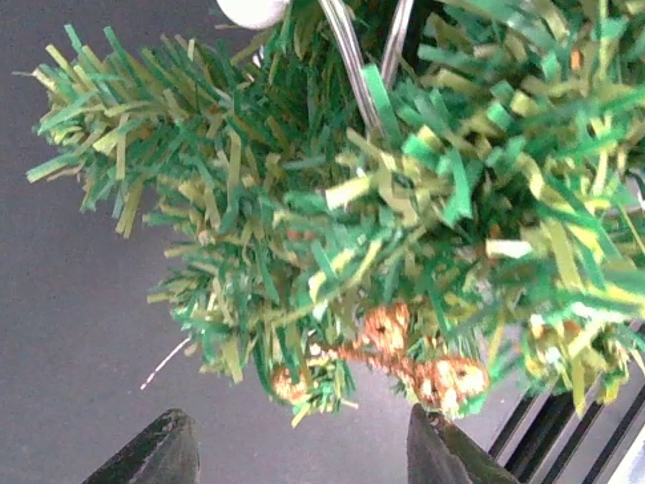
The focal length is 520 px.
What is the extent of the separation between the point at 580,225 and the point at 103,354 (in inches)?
11.05

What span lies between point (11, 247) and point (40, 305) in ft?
0.115

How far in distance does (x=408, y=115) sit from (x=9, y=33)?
0.908ft

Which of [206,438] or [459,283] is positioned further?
[206,438]

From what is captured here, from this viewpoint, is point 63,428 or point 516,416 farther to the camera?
point 516,416

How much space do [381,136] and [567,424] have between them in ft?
1.186

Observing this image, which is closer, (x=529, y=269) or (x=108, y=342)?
(x=529, y=269)

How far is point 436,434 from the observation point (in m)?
0.080

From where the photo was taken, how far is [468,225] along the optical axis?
8.3 cm

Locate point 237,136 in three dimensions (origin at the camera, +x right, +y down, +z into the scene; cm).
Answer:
(-1.7, -2.1, 10.6)

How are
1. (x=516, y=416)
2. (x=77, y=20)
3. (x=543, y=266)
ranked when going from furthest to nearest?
(x=516, y=416)
(x=77, y=20)
(x=543, y=266)

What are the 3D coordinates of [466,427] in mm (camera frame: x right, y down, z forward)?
(97, 125, 352)

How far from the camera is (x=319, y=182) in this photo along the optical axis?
10.2 cm

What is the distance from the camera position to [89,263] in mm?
289

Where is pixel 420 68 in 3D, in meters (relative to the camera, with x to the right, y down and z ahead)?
(0.016, -0.029, 0.088)

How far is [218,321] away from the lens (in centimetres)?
11.1

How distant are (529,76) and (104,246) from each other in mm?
261

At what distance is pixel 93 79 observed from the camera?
0.108 metres

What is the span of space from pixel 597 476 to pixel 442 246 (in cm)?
38.2

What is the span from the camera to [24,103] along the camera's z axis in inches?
10.82

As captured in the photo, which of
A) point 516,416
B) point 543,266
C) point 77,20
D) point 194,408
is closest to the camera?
point 543,266

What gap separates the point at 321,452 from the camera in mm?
330

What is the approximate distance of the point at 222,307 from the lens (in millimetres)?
110
